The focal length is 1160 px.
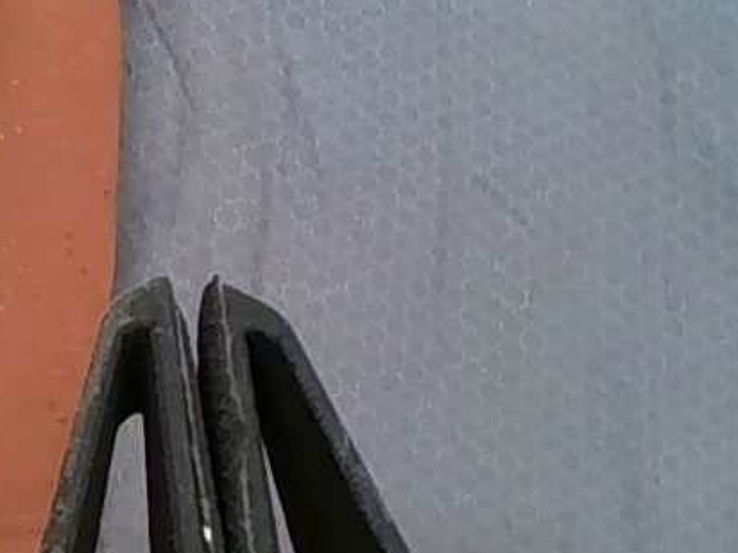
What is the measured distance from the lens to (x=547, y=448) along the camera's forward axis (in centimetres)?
35.6

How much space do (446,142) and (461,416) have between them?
0.087m

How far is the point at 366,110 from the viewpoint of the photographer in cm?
37.5

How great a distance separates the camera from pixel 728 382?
376 mm

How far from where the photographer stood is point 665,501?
1.187ft

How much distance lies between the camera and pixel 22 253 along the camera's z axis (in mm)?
322

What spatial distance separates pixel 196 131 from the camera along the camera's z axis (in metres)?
0.357

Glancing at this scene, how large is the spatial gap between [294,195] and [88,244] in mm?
67

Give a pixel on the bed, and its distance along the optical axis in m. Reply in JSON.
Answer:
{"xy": [645, 127], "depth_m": 0.398}

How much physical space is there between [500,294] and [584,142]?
60mm

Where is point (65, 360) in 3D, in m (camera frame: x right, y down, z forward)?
(-0.085, 0.023, 0.315)

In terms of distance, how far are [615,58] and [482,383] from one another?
0.122 m

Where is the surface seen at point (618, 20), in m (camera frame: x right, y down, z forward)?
(0.078, -0.084, 0.410)

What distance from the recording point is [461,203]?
373 millimetres

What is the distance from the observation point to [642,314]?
0.376m
